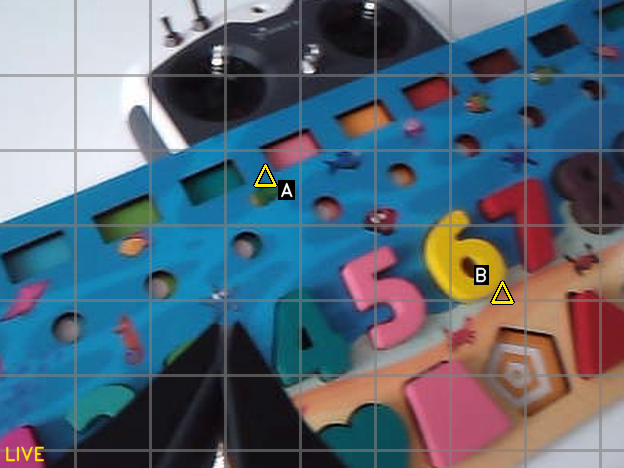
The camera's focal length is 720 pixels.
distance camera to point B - 12.2 in
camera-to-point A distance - 12.2 in
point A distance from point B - 4.4 in
